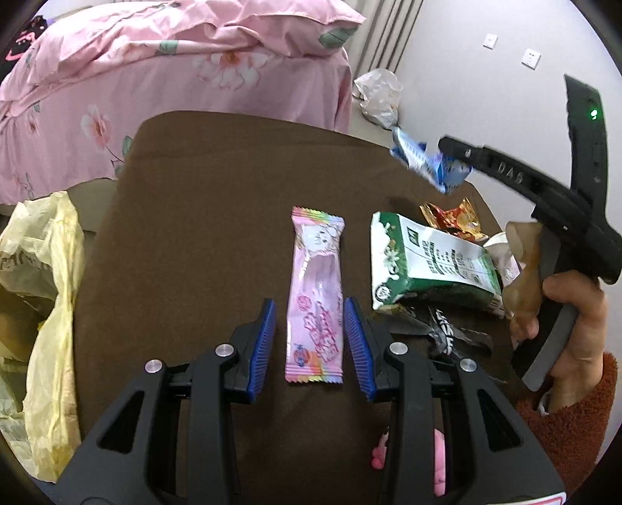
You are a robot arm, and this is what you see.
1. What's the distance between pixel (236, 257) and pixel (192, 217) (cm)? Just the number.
4.6
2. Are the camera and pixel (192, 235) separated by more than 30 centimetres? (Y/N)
N.
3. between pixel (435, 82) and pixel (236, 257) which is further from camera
pixel (435, 82)
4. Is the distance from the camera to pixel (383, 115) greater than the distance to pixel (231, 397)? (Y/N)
Y.
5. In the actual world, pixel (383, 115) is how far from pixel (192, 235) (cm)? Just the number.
172.2
